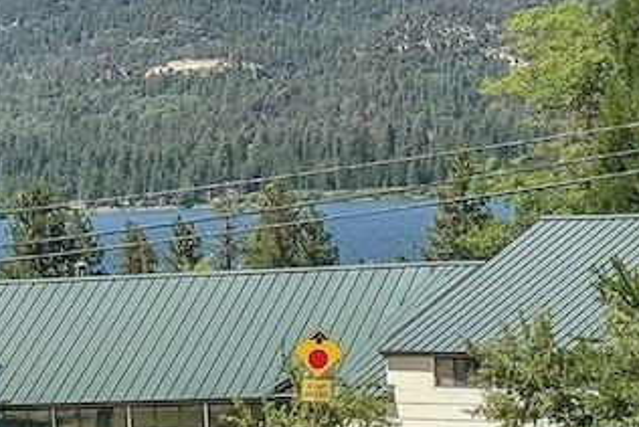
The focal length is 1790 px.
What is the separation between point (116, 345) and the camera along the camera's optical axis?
53477mm

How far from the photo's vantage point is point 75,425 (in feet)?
168

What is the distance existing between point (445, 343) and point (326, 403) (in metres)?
8.35

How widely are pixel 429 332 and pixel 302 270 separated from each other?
12.0m

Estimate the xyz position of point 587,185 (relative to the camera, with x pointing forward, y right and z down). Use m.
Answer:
(64.21, 9.56, -1.01)

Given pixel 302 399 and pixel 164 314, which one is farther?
pixel 164 314

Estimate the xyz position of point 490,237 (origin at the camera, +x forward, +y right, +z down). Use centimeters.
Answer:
(7469, 710, 101)

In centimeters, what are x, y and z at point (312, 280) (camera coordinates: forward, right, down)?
(5671, -22, 211)

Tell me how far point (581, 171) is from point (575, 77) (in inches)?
151

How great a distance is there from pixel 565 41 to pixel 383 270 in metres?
17.5

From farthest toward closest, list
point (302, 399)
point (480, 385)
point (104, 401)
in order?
1. point (104, 401)
2. point (480, 385)
3. point (302, 399)

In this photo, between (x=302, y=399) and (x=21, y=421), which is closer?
(x=302, y=399)

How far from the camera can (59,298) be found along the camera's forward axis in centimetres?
5675

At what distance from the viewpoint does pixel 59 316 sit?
5569 centimetres

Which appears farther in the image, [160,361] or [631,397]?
[160,361]

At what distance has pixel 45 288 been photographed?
189 ft

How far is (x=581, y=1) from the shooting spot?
241 feet

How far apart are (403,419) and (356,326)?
8488 millimetres

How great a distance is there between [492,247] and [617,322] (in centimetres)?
3694

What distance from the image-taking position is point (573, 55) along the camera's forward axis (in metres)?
69.3

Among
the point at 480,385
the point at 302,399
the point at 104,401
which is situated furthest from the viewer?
the point at 104,401

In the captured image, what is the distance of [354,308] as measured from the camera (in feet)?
180

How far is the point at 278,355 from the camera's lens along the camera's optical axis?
170 ft
